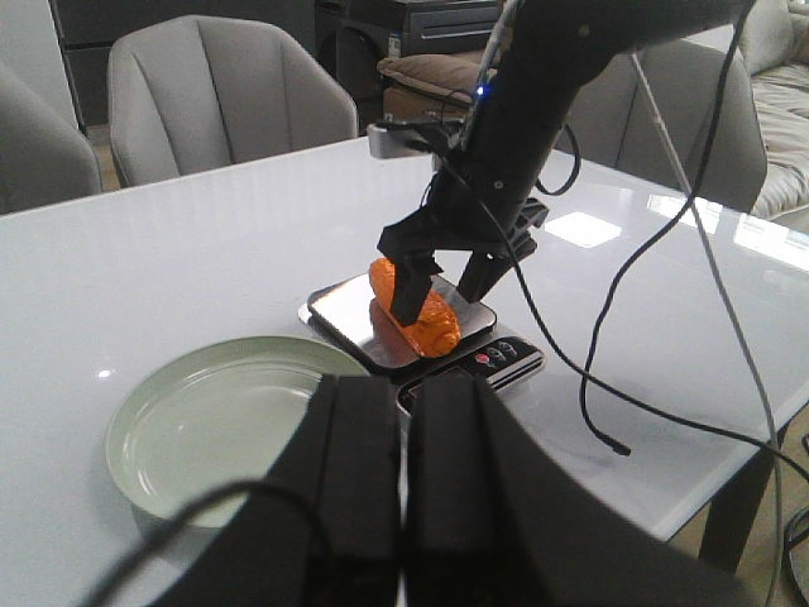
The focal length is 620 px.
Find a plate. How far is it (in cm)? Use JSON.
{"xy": [209, 423], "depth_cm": 48.0}
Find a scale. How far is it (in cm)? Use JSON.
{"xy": [346, 315], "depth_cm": 56.2}
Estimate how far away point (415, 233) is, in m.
0.433
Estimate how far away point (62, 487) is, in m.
0.436
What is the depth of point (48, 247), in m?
0.747
